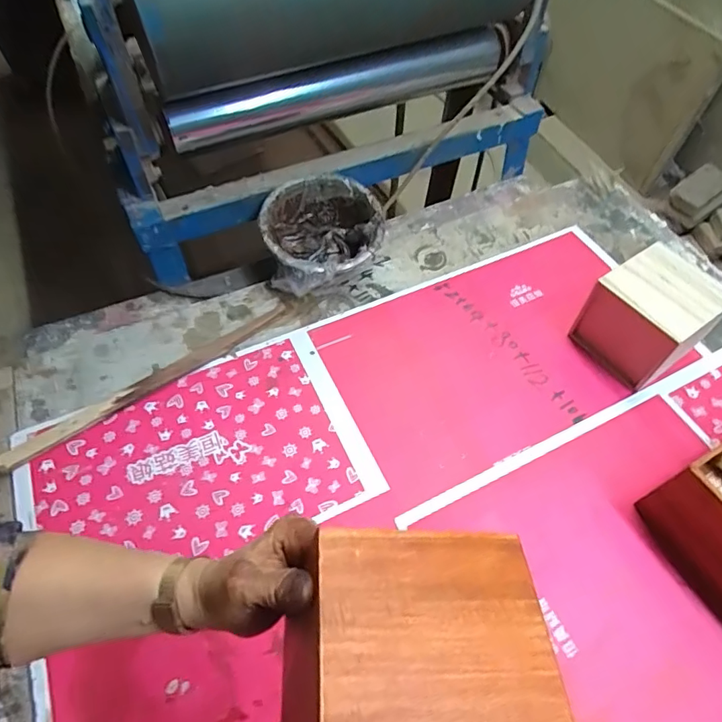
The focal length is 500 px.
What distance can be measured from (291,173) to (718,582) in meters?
0.80

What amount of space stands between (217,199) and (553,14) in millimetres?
1636

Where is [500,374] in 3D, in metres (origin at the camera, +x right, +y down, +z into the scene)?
(0.201, 0.019, 0.721)

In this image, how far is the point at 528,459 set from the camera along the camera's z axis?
0.64 meters

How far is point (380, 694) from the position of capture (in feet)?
0.76

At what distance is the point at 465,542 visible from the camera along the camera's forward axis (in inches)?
11.76

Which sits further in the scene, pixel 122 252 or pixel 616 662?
pixel 122 252

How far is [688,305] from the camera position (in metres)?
0.64

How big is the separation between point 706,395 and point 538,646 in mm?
583

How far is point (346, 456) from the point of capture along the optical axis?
644mm

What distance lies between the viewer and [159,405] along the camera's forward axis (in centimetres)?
68.2

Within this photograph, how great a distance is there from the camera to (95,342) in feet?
2.42

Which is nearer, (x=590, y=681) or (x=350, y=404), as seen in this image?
(x=590, y=681)

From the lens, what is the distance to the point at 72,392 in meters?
0.69

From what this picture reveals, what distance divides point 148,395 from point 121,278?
1006 millimetres

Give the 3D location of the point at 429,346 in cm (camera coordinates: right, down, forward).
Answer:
(10.2, -2.2, 74.1)

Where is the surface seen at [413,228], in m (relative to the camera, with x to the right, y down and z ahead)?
(0.097, -0.247, 0.919)

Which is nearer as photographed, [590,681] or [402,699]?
[402,699]

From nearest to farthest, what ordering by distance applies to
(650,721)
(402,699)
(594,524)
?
1. (402,699)
2. (650,721)
3. (594,524)

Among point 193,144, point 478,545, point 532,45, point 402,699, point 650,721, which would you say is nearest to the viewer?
point 402,699

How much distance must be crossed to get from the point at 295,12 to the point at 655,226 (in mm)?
699

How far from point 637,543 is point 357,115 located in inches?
31.19

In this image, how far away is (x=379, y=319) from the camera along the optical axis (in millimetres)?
776
